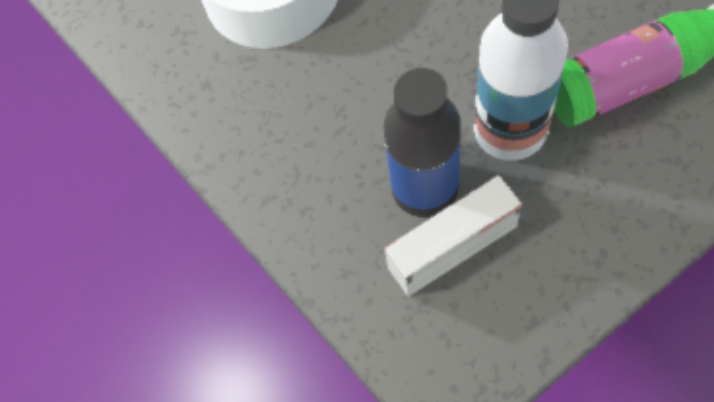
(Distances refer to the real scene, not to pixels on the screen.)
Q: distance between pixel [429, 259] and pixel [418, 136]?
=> 3.3 inches
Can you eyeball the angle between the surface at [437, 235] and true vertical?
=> 90 degrees
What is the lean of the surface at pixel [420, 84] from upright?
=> 90 degrees
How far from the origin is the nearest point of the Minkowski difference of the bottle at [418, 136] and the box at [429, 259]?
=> 0.5 inches
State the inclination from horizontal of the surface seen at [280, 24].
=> 90 degrees
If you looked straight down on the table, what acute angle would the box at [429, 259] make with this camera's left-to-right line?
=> 33 degrees
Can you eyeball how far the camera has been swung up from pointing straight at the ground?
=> 24 degrees
